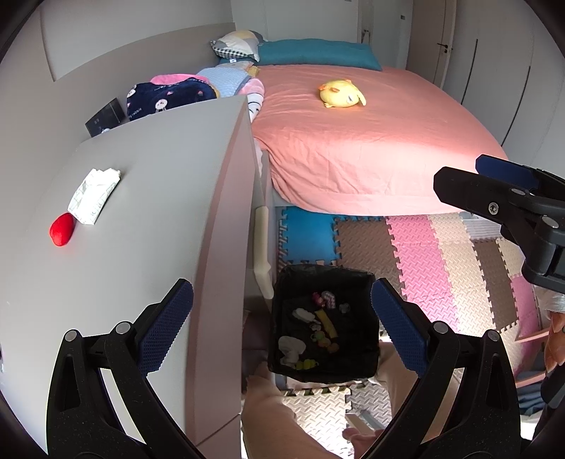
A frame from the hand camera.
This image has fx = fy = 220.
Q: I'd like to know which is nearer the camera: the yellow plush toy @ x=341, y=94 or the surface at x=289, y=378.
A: Closer: the surface at x=289, y=378
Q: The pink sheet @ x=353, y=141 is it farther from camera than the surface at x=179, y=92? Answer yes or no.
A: yes
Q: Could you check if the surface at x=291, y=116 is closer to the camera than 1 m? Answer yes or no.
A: yes
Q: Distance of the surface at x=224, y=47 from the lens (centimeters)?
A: Roughly 122.3 cm from the viewpoint.
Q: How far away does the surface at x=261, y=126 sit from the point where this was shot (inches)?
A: 30.7 in or so.
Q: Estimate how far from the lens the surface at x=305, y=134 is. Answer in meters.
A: It's 0.757 m away.
